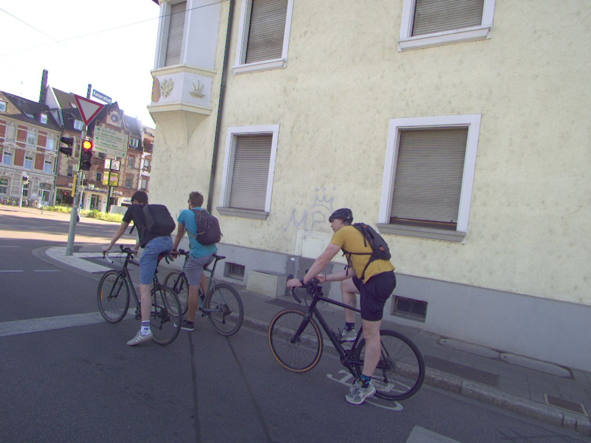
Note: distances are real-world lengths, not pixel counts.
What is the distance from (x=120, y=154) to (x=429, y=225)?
29.8 feet

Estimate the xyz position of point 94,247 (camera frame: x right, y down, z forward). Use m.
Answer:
(-6.87, 0.87, 12.36)

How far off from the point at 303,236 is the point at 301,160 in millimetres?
1570

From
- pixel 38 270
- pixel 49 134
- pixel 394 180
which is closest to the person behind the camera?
pixel 394 180

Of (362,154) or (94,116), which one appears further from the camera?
(94,116)

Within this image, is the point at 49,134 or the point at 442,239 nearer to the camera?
the point at 442,239

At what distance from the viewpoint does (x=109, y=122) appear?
59942 millimetres

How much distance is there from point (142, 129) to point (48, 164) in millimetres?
18251

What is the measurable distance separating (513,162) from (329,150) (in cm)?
326

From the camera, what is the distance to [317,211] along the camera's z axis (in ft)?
24.8

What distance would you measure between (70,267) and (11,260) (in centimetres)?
129

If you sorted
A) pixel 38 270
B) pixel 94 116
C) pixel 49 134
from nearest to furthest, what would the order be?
pixel 38 270 → pixel 94 116 → pixel 49 134

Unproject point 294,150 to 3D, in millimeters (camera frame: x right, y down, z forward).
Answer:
(-30, -1487, 7916)

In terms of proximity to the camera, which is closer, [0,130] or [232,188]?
[232,188]

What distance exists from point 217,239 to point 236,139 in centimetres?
457

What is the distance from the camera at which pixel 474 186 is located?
20.0ft

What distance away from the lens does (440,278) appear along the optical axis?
6.26 meters

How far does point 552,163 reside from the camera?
562cm

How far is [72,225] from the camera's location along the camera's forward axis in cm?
2191

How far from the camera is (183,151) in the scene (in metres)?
9.73

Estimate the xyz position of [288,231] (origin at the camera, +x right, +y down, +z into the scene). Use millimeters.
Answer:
(-154, 208, 7865)

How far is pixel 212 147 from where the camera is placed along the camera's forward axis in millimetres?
9186

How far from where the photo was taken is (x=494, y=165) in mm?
5971
